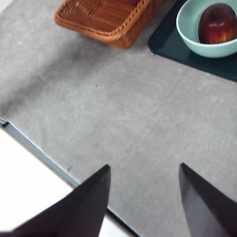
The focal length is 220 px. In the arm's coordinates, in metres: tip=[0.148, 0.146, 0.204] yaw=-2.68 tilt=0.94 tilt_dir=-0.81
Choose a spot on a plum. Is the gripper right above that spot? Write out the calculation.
Plum: pixel (218, 23)
Going straight down, the gripper lands at: (198, 211)
Offset right in the image ≈ 0.064 m
Offset up in the image ≈ 0.236 m
Image right, in the arm's axes = (cos(yaw), sin(yaw)) = (cos(-2.68), sin(-2.68)) = (-0.895, -0.445)
Image up, in the arm's axes = (-sin(yaw), cos(yaw)) = (0.445, -0.895)
Move = offset right × image right + offset up × image up = 0.064 × (-0.895, -0.445) + 0.236 × (0.445, -0.895) = (0.048, -0.240) m
Target = tip + move = (0.148, 0.146) + (0.048, -0.240) = (0.196, -0.094) m
Distance to move = √(0.048² + (-0.240)²) = 0.245 m
Lined up (within 0.02 m)? 0.245 ≥ 0.02, so no
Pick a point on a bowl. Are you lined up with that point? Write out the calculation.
Bowl: pixel (218, 50)
Going straight down, the gripper lands at: (198, 211)
Offset right in the image ≈ 0.059 m
Offset up in the image ≈ 0.199 m
Image right, in the arm's axes = (cos(yaw), sin(yaw)) = (cos(-2.68), sin(-2.68)) = (-0.895, -0.445)
Image up, in the arm's axes = (-sin(yaw), cos(yaw)) = (0.445, -0.895)
Move = offset right × image right + offset up × image up = 0.059 × (-0.895, -0.445) + 0.199 × (0.445, -0.895) = (0.036, -0.204) m
Target = tip + move = (0.148, 0.146) + (0.036, -0.204) = (0.184, -0.058) m
Distance to move = √(0.036² + (-0.204)²) = 0.207 m
Lined up (within 0.02 m)? 0.207 ≥ 0.02, so no
